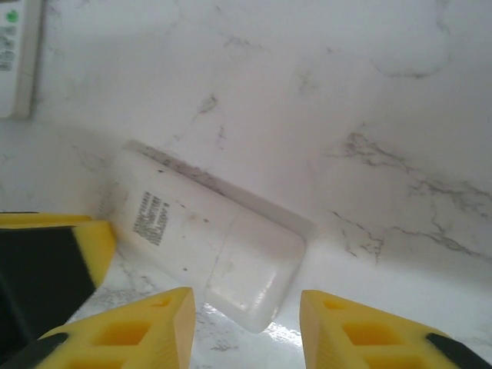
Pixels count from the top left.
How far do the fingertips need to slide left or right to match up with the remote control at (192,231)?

Roughly 3.0 cm to the left for the remote control at (192,231).

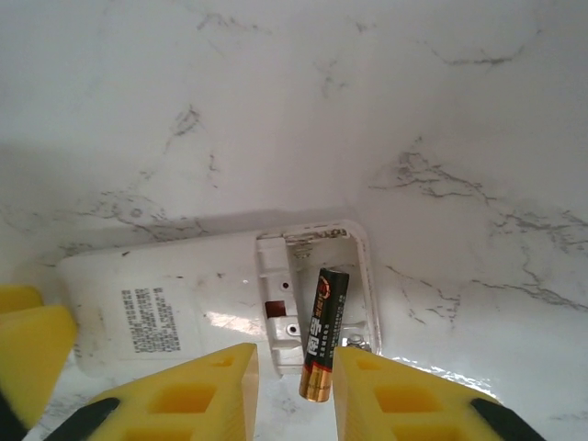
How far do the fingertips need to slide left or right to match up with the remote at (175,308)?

Roughly 4.4 cm to the left for the remote at (175,308).

